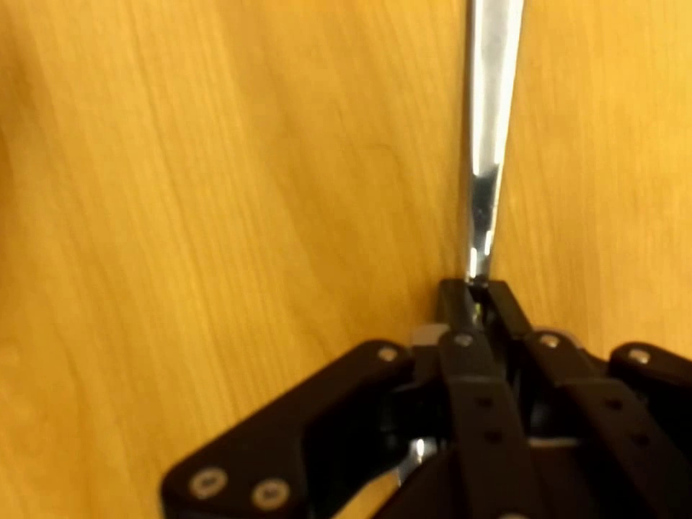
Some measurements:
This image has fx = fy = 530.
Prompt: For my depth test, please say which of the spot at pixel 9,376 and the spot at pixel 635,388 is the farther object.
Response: I'd go with the spot at pixel 9,376.

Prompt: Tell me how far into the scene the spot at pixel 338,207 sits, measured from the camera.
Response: Looks like 6.6 in.

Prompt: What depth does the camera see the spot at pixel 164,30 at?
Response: 6.4 in.

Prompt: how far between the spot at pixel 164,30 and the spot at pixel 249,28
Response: Roughly 1.0 in in a straight line.

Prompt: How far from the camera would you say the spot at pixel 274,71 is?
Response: I'd estimate 6.4 in.

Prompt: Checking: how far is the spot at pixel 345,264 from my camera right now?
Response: I'd estimate 6.7 in.

